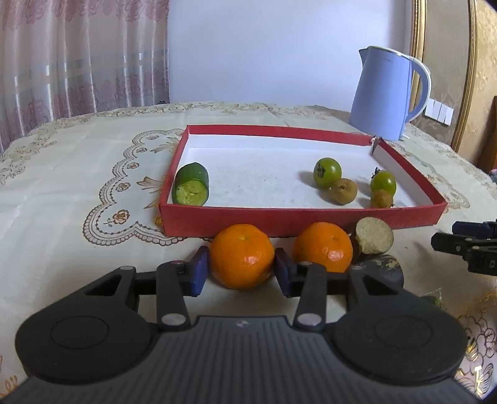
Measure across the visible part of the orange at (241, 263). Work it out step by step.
Actual size ≈ 4.3 cm
Edges: (241, 224), (241, 289)
Size in the image = 289 - 224 = 65 px
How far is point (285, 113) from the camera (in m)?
0.551
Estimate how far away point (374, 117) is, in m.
0.479
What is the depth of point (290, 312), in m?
0.136
